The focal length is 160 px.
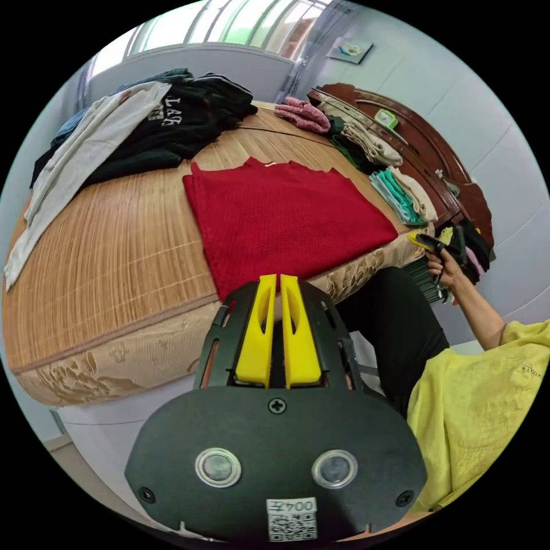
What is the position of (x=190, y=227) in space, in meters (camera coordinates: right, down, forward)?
(-0.202, -0.123, 0.331)

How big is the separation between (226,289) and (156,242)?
210mm

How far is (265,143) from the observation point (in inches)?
24.97

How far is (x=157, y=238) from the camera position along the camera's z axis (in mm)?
295

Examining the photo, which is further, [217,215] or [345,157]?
[345,157]

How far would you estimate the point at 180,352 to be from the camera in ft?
0.85

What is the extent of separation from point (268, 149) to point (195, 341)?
2.669 feet

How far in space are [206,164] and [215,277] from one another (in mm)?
466

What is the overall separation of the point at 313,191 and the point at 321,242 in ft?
0.74

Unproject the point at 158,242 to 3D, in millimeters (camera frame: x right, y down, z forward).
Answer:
(-260, -84, 292)

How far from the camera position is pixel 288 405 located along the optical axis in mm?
48

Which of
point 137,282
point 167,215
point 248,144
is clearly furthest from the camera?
point 248,144

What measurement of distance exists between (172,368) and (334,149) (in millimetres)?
1513

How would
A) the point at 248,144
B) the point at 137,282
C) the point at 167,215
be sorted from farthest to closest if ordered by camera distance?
the point at 248,144 → the point at 167,215 → the point at 137,282

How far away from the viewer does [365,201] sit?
59.8 cm

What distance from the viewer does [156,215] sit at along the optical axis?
0.31 metres

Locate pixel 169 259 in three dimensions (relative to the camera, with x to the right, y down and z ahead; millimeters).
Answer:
(-223, -43, 287)

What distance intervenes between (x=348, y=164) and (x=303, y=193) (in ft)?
2.60

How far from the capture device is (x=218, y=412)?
0.04m

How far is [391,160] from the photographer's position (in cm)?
81.1

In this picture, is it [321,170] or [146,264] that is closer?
[146,264]

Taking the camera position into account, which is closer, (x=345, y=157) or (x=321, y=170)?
(x=321, y=170)

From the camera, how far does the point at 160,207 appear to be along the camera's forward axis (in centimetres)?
32.6
